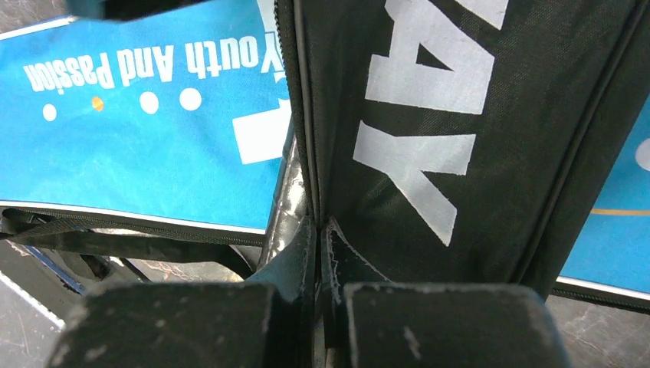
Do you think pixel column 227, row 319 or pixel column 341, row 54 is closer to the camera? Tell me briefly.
I'd say pixel column 227, row 319.
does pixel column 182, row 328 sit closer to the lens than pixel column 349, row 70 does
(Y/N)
Y
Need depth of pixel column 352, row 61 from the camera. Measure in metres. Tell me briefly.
About 0.143m.
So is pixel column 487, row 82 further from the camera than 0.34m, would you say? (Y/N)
N
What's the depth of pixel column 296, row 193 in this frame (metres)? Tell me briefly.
Estimated at 0.165m.
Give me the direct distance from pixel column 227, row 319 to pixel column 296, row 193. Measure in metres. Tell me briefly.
That's roughly 0.133m.
